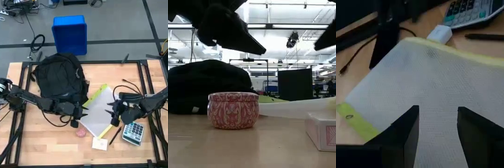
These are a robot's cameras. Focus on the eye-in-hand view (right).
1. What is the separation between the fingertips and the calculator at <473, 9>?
About 31.5 cm.
